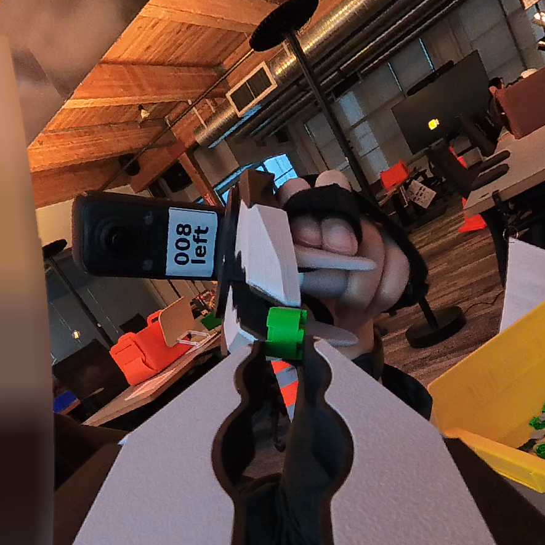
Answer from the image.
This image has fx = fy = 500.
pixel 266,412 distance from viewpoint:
115 in
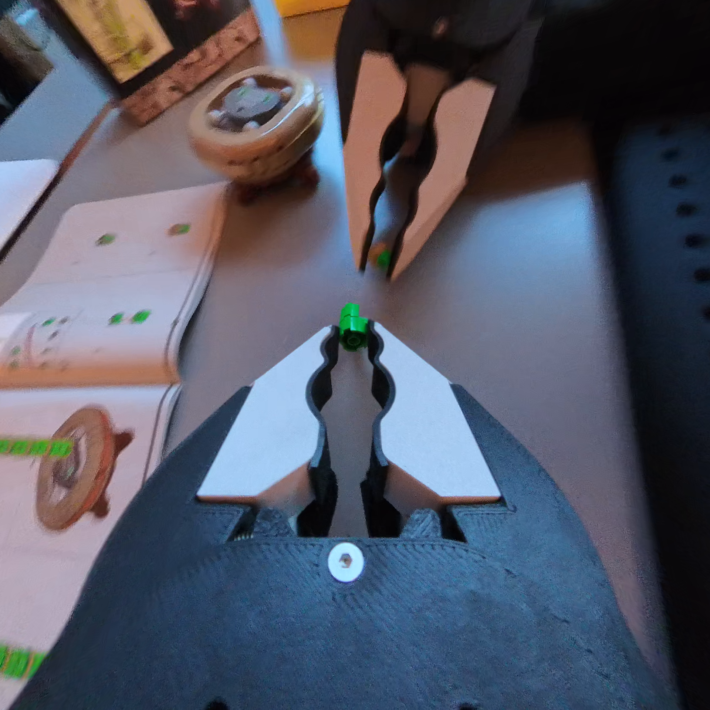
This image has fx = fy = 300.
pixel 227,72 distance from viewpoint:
14 in
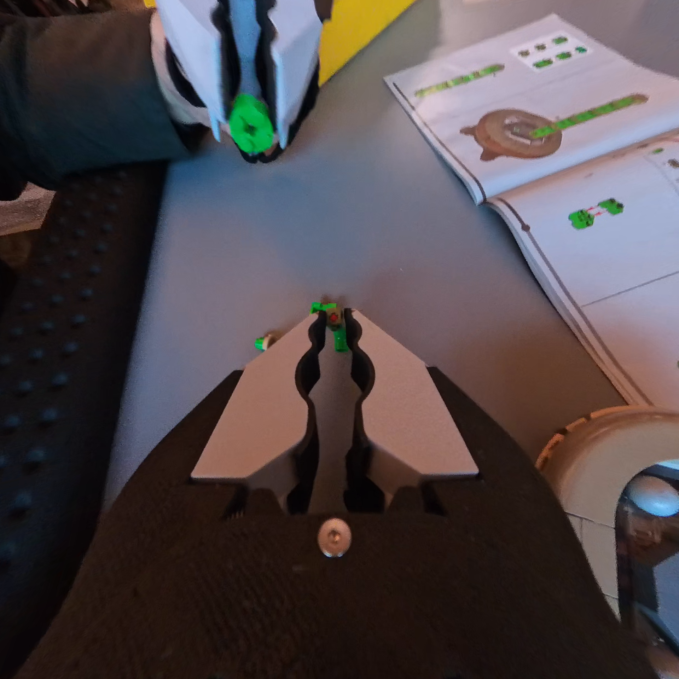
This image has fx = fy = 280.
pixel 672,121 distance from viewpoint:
8 in
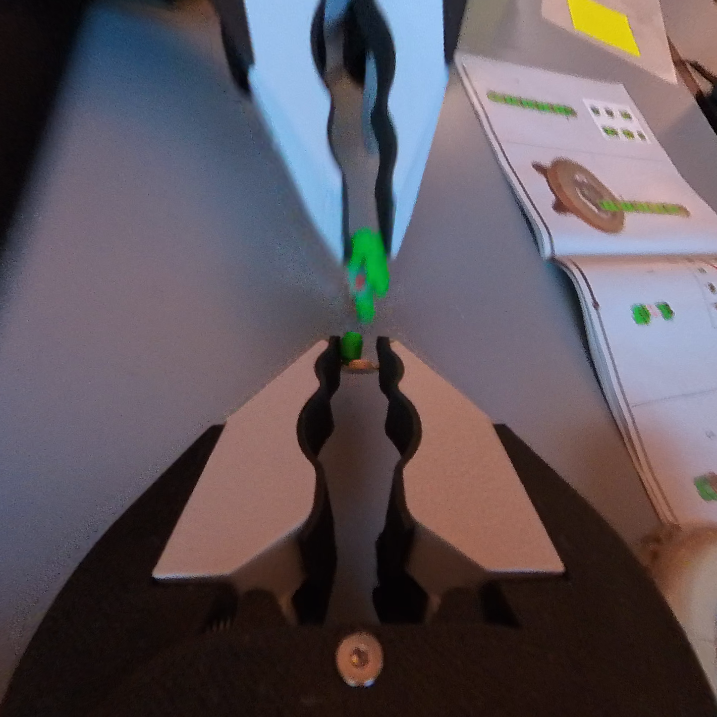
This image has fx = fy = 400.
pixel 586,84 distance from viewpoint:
14 in
